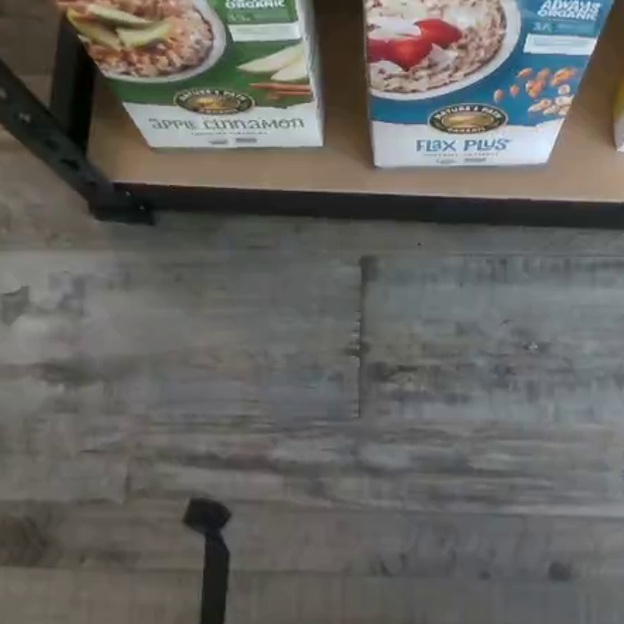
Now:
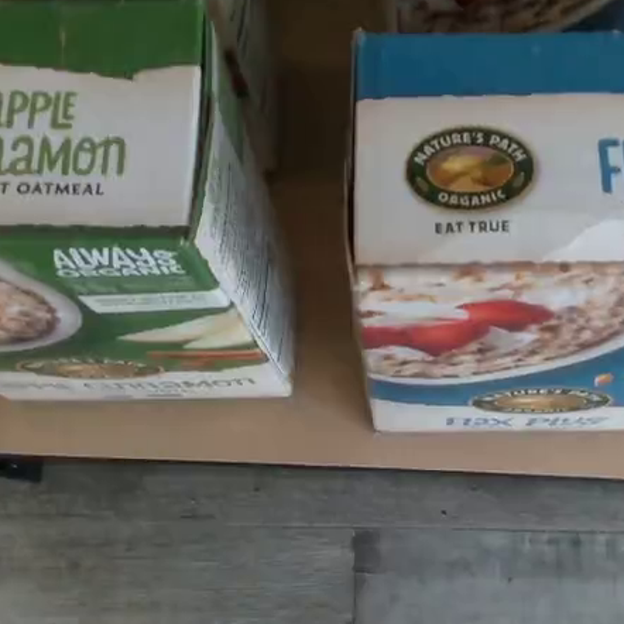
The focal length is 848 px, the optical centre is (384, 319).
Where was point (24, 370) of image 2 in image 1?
[176, 103]
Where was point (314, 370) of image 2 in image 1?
[334, 131]
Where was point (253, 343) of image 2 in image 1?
[307, 79]
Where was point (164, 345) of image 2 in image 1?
[261, 75]
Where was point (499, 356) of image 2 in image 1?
[439, 72]
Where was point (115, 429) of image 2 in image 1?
[213, 169]
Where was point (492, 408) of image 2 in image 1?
[441, 128]
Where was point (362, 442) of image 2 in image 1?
[366, 179]
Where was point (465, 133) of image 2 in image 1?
out of view
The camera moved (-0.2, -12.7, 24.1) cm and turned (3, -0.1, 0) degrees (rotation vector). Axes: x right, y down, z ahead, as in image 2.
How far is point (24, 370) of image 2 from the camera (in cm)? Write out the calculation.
In image 1: (176, 103)
Lens distortion: small
Corrected for the turn = (176, 103) rotated by (-3, 0.1, 0) degrees = (180, 150)
Shift in y = 150 - 370 = -220 px
Pixels from centre = 150 - 319 = -169 px
Depth = (focal length * move down - pixels from centre * move ahead) / shift = (848 * (-12.7) - (-169) * 24.1) / (-220) = (-10769.6 - (-4072.9)) / (-220) = -6696.7 / (-220) = 30.4 cm
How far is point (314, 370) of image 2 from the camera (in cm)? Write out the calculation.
In image 1: (334, 131)
Lens distortion: small
Corrected for the turn = (334, 131) rotated by (-3, 0.1, 0) degrees = (336, 177)
Shift in y = 177 - 370 = -193 px
Pixels from centre = 177 - 319 = -142 px
Depth = (focal length * move down - pixels from centre * move ahead) / shift = (848 * (-12.7) - (-142) * 24.1) / (-193) = (-10769.6 - (-3422.2)) / (-193) = -7347.4 / (-193) = 38.1 cm
